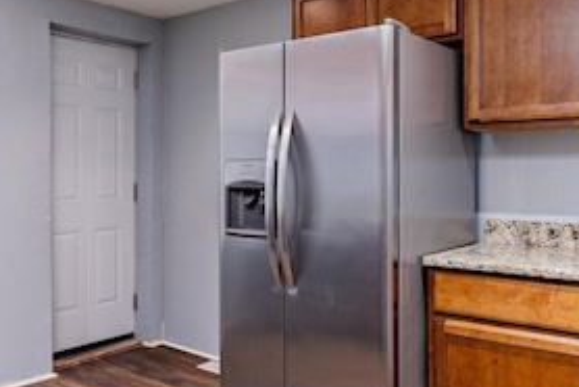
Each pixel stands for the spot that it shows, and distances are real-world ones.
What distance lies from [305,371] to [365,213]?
722 mm

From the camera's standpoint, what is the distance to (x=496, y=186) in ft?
9.54

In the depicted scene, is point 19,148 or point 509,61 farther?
point 19,148

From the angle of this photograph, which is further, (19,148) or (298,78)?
(19,148)

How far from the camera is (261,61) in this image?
102 inches

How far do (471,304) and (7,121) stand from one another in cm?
276

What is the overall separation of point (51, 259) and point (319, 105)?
2.33m

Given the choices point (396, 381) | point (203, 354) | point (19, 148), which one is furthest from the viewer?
point (203, 354)

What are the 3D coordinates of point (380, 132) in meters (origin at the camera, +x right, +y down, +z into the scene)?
(0.34, -0.23, 2.27)

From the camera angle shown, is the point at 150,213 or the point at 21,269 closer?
the point at 21,269

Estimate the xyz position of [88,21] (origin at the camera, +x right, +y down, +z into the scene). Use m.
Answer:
(-1.35, -1.16, 3.93)

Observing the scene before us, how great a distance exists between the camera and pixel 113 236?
438 cm

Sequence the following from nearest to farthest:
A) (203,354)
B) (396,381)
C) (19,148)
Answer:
(396,381) → (19,148) → (203,354)

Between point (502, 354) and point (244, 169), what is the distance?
1271 millimetres

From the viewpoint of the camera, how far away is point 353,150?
2.34 m

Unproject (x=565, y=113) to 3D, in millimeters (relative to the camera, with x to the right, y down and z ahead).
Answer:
(1076, -319, 2397)

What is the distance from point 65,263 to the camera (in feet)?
13.3

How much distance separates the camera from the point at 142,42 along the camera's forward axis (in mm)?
4323

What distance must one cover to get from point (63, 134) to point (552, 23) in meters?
3.06

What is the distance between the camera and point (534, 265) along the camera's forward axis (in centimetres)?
225

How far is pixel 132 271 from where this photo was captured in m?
4.52

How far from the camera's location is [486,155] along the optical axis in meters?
2.93

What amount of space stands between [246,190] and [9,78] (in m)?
1.81
